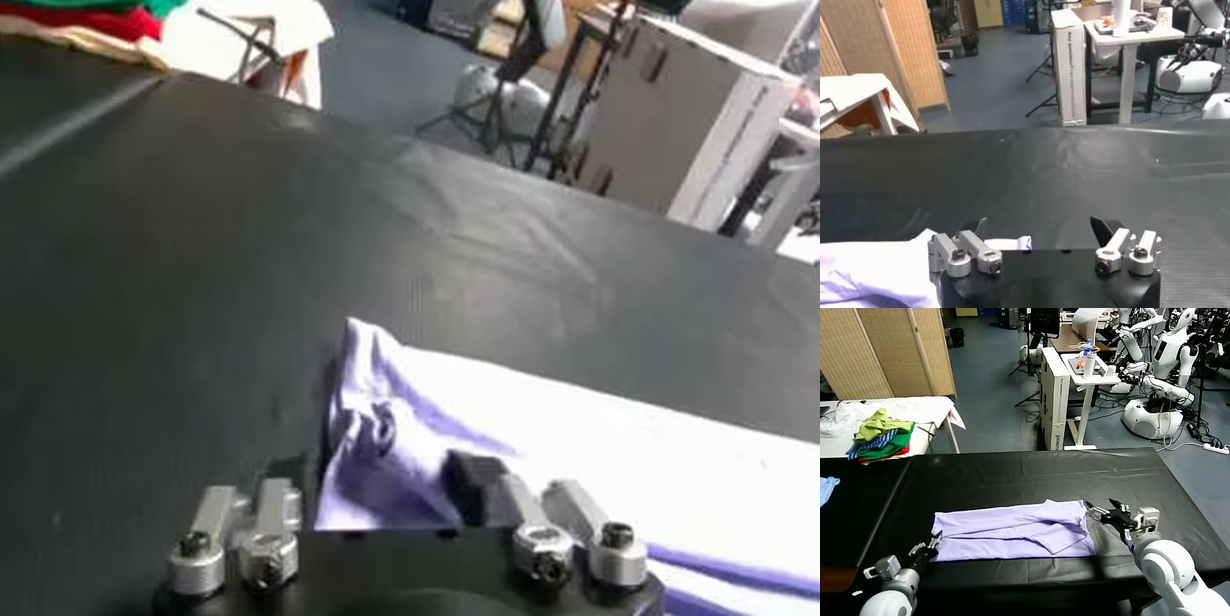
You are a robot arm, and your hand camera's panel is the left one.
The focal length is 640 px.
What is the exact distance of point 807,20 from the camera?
2.13 metres

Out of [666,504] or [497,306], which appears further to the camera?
[497,306]

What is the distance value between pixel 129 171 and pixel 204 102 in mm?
150

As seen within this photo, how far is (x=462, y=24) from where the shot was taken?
18.949 ft

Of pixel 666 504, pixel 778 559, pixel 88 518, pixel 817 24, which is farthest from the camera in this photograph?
pixel 817 24

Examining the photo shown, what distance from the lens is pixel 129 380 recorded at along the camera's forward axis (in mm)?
237

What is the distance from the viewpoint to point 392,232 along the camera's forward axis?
406mm

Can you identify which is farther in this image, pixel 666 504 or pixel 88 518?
pixel 666 504

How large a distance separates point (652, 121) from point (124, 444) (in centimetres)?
149.1

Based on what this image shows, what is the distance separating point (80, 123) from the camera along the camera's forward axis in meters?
0.40

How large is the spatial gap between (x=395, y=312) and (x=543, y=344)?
0.271 ft

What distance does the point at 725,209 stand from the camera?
1302 millimetres

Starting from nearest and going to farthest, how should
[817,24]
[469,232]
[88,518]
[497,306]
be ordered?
[88,518] < [497,306] < [469,232] < [817,24]

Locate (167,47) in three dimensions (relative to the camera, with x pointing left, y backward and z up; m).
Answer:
(0.228, -0.582, 0.243)

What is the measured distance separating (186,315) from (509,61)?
143.88 inches

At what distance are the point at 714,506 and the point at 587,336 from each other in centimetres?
11.9

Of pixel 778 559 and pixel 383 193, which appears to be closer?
pixel 778 559

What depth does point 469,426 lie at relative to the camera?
27.0 cm

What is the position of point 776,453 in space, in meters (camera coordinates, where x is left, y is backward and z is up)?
(-0.169, -0.307, -0.068)

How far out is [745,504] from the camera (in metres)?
0.27

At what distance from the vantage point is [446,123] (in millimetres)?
3537

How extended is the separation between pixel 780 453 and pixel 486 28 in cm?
579.5

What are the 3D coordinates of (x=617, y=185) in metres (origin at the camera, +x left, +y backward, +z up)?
(-0.498, -1.587, 0.295)
